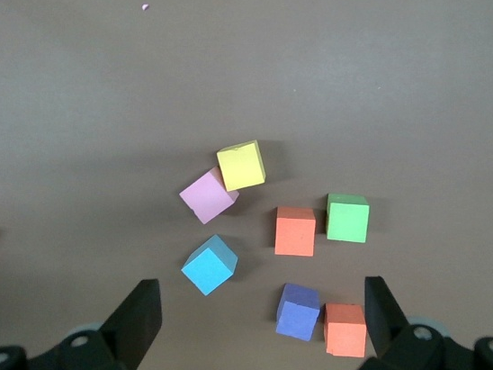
Right or left — which way should the gripper go to line up with the orange block at 295,221? Return JSON.
Answer: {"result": "right"}
If the gripper wants to steer clear of the light blue block at 210,266, which way should it move laterally? Return JSON.
Answer: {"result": "right"}
quick one: does the purple block at 207,196 move right or left to get to the orange block at 295,221? Return JSON.
Answer: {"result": "right"}
